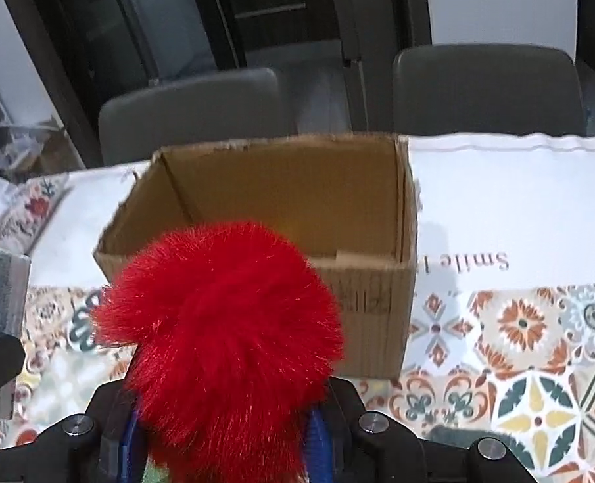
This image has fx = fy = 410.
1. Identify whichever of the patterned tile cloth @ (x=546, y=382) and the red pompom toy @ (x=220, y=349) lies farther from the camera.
the patterned tile cloth
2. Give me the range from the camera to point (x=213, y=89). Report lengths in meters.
0.638 m
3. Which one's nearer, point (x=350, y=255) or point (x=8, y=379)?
point (x=8, y=379)
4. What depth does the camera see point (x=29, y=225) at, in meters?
0.553 m
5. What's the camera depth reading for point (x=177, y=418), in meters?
0.081 m
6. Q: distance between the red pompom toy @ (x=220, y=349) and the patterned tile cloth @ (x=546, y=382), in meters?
0.341 m
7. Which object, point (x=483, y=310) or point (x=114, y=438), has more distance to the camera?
point (x=483, y=310)
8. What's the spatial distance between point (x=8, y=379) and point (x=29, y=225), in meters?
0.552 m
